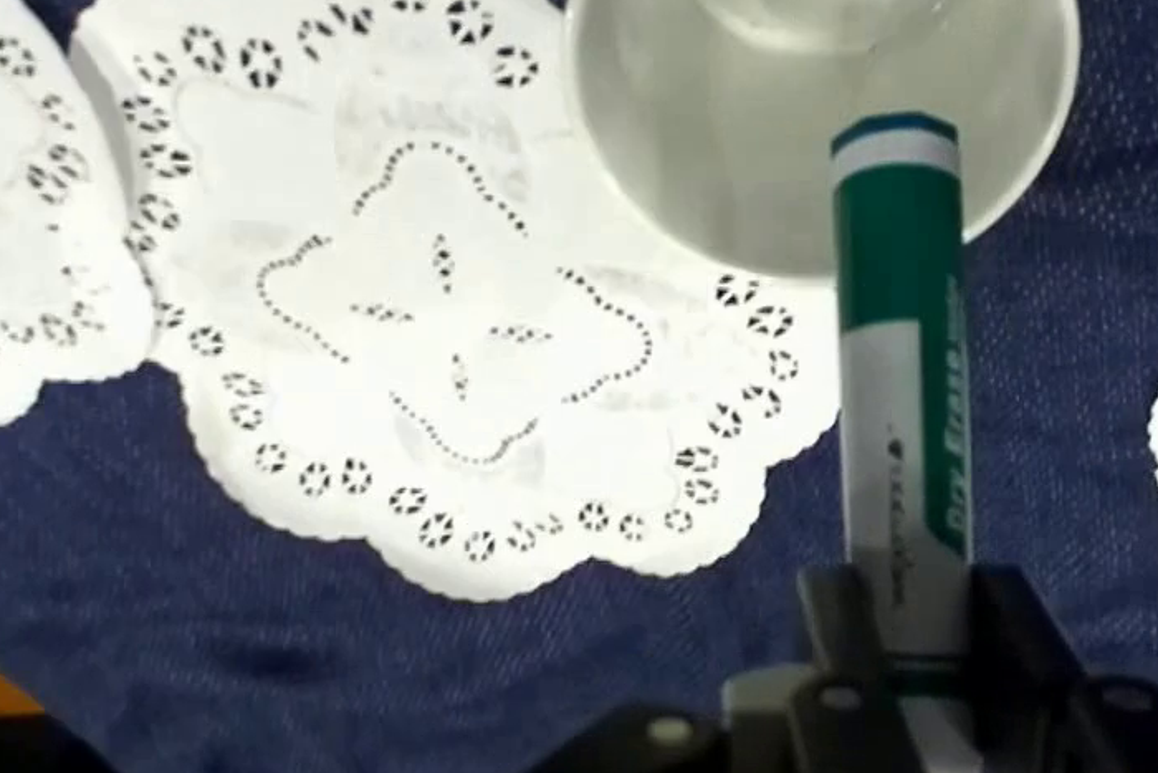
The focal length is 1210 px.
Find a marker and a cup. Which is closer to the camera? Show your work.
Marker: at (897, 153), depth ≈ 17.4 cm
Cup: at (765, 28), depth ≈ 29.1 cm
Compare the depths: 17.4 < 29.1
Closer: marker
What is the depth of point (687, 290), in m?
0.365
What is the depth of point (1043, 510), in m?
0.428
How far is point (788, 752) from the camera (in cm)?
12.7
